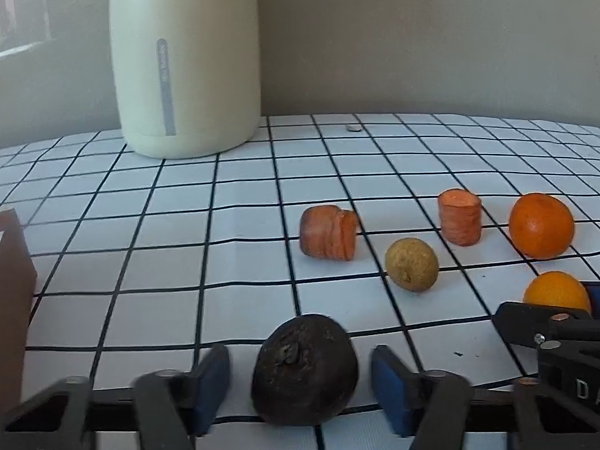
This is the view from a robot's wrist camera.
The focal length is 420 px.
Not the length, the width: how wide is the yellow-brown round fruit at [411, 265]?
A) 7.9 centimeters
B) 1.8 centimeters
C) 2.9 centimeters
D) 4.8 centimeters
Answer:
C
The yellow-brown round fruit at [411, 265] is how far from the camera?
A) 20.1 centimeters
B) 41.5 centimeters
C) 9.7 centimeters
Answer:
A
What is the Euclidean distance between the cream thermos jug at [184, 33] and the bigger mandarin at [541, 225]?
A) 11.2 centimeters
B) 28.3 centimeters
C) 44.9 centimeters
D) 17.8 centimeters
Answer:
B
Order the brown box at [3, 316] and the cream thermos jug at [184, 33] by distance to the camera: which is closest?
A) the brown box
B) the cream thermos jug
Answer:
A
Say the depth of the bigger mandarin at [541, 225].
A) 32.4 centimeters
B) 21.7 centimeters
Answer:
B
